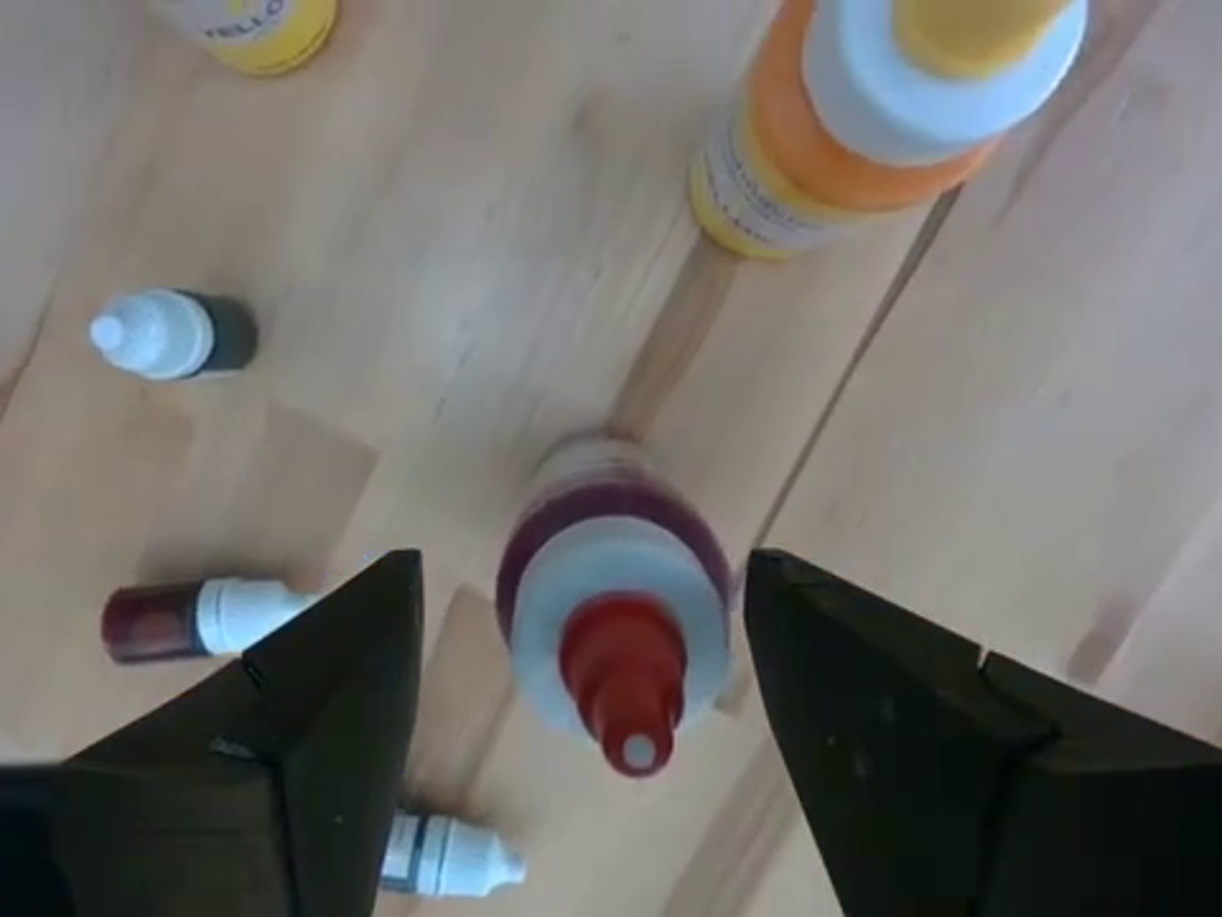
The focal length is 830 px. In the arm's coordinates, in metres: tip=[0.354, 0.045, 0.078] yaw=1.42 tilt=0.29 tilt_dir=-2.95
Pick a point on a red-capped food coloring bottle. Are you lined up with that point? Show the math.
Red-capped food coloring bottle: pixel (614, 571)
Going straight down, the gripper lands at: (600, 593)
Offset right in the picture ≈ 0.001 m
Offset up in the picture ≈ 0.005 m
Picture right, in the arm's axes = (cos(yaw), sin(yaw)) = (cos(1.42), sin(1.42)) = (0.150, 0.989)
Picture up, in the arm's axes = (-sin(yaw), cos(yaw)) = (-0.989, 0.150)
Move = offset right × picture right + offset up × picture up = 0.001 × (0.150, 0.989) + 0.005 × (-0.989, 0.150) = (-0.005, 0.002) m
New position = tip + move = (0.354, 0.045) + (-0.005, 0.002) = (0.349, 0.047) m
Length of the move = √((-0.005)² + 0.002²) = 0.005 m
Lined up (within 0.02 m)? 0.005 < 0.02, so yes
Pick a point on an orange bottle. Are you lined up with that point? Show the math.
Orange bottle: pixel (892, 80)
Going straight down, the gripper lands at: (600, 593)
Offset right in the picture ≈ 0.031 m
Offset up in the picture ≈ 0.061 m
Picture right, in the arm's axes = (cos(yaw), sin(yaw)) = (cos(1.42), sin(1.42)) = (0.150, 0.989)
Picture up, in the arm's axes = (-sin(yaw), cos(yaw)) = (-0.989, 0.150)
Move = offset right × picture right + offset up × picture up = 0.031 × (0.150, 0.989) + 0.061 × (-0.989, 0.150) = (-0.056, 0.040) m
New position = tip + move = (0.354, 0.045) + (-0.056, 0.040) = (0.298, 0.085) m
Length of the move = √((-0.056)² + 0.040²) = 0.069 m
Lined up (within 0.02 m)? 0.069 ≥ 0.02, so no
